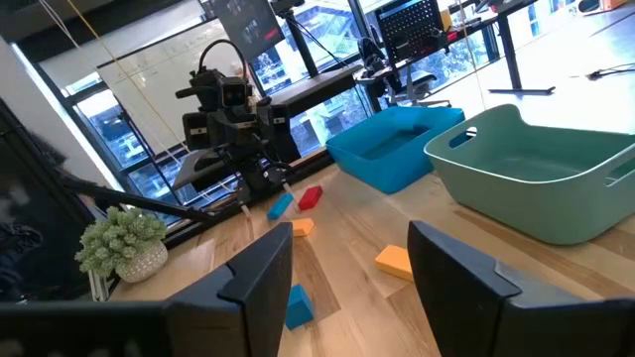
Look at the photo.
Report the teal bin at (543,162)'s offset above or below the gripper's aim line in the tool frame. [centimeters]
down: 6.8 centimeters
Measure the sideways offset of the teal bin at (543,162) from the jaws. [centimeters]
right: 27.5 centimeters
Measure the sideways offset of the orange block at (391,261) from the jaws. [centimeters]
right: 6.6 centimeters
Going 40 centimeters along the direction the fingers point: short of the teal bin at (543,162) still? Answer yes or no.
no
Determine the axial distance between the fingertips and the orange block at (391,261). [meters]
about 0.206 meters
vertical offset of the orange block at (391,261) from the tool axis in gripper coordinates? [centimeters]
down: 15.4 centimeters
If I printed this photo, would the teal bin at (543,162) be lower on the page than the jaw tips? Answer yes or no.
no
